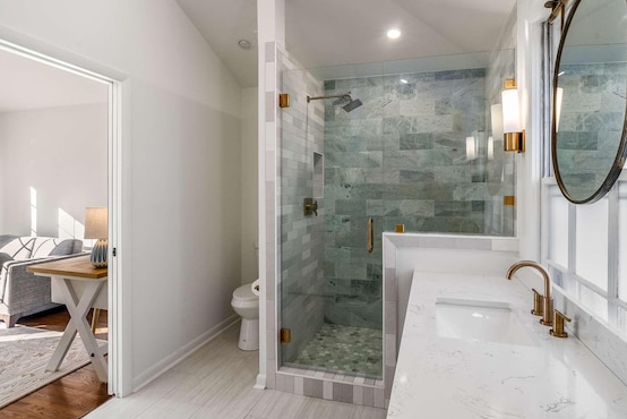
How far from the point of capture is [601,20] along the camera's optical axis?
1099mm

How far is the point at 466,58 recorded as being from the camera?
2154 mm

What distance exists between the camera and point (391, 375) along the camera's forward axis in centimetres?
221

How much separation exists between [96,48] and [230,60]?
55.2 inches

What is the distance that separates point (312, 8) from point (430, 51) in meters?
0.98

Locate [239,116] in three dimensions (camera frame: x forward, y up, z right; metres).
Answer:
(3.78, 0.96, -0.76)

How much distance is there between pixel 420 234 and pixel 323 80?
1244 mm

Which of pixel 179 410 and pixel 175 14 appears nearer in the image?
pixel 179 410

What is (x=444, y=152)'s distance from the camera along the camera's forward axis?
7.26ft

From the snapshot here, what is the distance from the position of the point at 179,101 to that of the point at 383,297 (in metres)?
2.09

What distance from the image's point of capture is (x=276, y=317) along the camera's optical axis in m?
2.46

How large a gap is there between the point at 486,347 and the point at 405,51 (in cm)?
253

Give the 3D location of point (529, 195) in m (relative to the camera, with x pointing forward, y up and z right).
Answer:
(1.76, 0.07, 1.06)

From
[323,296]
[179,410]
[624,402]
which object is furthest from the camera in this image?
[323,296]

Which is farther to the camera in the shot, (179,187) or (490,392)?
(179,187)

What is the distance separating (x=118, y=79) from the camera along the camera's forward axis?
7.42ft

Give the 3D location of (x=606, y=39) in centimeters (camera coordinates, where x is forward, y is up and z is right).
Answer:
(107, 52, 89)

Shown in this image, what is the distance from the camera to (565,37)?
133 centimetres

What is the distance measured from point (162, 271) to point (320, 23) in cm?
221

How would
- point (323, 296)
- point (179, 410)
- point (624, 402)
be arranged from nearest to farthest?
point (624, 402) < point (179, 410) < point (323, 296)

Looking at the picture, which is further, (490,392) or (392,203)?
(392,203)

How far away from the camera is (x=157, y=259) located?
265 cm

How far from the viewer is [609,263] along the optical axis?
1.08 m
